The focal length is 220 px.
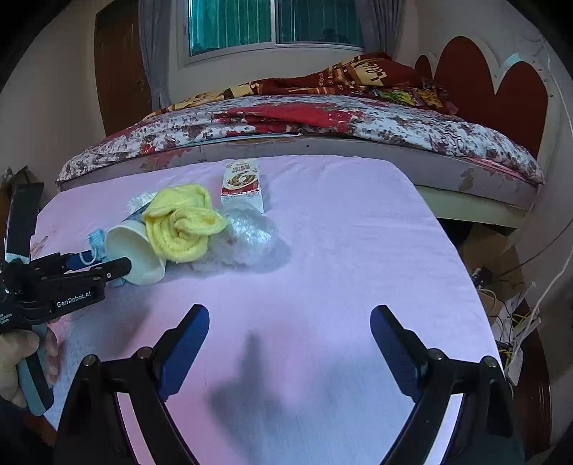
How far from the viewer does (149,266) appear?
184 millimetres

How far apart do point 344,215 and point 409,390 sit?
0.736 feet

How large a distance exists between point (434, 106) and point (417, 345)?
135.6 centimetres

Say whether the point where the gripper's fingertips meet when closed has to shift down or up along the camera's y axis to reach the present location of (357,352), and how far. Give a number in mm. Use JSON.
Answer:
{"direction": "down", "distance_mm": 41}

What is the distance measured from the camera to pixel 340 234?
23.7 centimetres

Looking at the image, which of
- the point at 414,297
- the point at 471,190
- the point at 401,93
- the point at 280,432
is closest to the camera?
the point at 280,432

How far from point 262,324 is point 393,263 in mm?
137

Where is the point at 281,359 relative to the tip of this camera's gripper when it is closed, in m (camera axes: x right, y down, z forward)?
(-0.006, 0.045, 0.013)

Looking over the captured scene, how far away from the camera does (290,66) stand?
136.3 cm

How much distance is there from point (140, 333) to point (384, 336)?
0.638 ft

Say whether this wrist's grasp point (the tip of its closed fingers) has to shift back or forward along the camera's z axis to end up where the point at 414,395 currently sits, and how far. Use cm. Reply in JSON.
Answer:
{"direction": "back", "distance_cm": 7.1}

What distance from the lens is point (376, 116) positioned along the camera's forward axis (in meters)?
0.43

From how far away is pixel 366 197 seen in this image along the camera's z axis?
0.29 meters

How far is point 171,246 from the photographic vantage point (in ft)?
0.53

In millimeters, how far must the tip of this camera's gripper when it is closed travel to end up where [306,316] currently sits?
45

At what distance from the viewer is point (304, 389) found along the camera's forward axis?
125mm

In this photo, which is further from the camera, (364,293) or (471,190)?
(471,190)

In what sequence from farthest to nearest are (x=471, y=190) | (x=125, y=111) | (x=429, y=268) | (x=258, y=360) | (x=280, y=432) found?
1. (x=125, y=111)
2. (x=471, y=190)
3. (x=429, y=268)
4. (x=258, y=360)
5. (x=280, y=432)

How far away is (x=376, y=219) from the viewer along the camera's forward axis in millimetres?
255

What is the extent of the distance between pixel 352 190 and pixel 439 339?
23.5 centimetres

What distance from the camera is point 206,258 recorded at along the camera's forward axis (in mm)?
198

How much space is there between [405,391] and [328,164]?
0.38 meters

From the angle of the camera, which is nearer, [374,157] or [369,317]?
[369,317]

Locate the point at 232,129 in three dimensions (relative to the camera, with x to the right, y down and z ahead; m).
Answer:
(-0.130, -0.269, 0.445)

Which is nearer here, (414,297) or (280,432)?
(280,432)

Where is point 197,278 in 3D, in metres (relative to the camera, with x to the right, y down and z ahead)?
(-0.090, 0.032, 0.202)

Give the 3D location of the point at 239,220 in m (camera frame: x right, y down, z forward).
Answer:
(-0.042, -0.021, 0.183)
